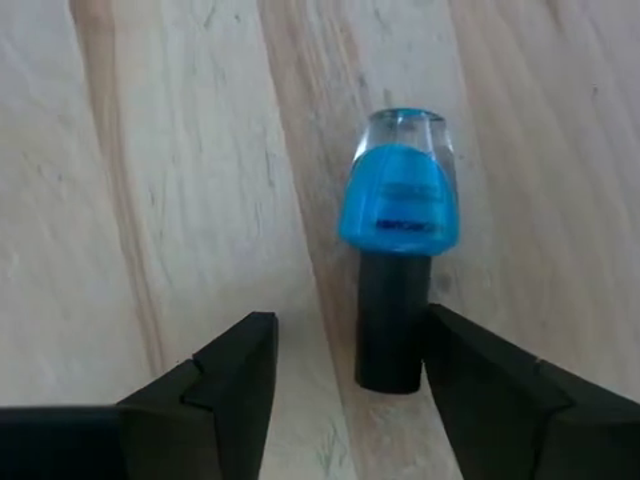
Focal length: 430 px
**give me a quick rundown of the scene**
A small item with a clear end, a bright blue middle and a black cylindrical end is on a pale wooden surface. Two black gripper fingers reach in from the bottom of the view, with the black end between them and close to the right finger.

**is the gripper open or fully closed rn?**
It's open, with a clear gap between the two fingers.

**Does the camera see the spot at pixel (x=106, y=371) at a greater distance than the blue nail polish bottle at (x=400, y=200)? Yes or no?**
yes

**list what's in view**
blue, black and clear bottle-like item, wooden surface, two black gripper fingers

